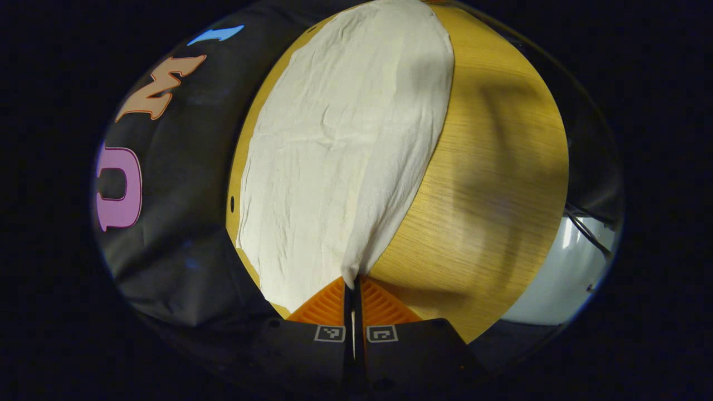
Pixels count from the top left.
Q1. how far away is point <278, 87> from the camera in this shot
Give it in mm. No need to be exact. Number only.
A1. 279

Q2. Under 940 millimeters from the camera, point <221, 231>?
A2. yes

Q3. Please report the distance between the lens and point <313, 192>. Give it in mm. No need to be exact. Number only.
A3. 176

